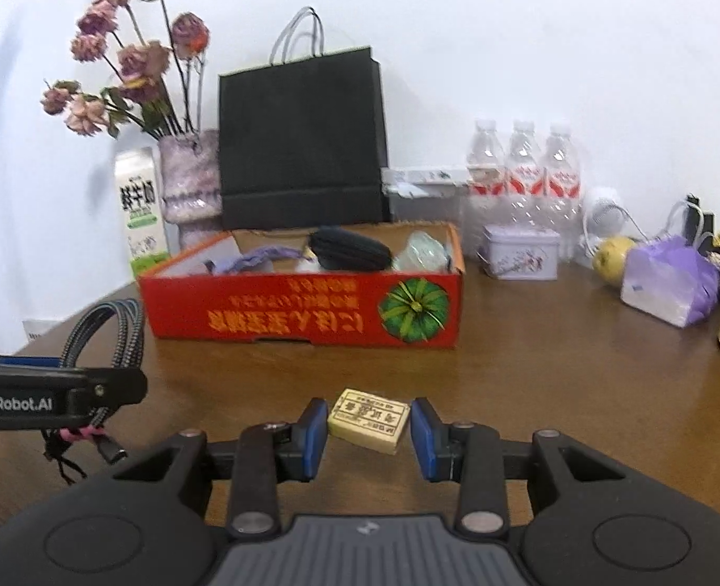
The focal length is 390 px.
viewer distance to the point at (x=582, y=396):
9.7 inches
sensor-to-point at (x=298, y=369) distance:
12.5 inches
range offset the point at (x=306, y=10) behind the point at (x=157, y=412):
11.1 inches
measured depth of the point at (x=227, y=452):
3.4 inches
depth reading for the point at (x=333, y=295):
13.0 inches
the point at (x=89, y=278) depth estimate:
32.5 inches
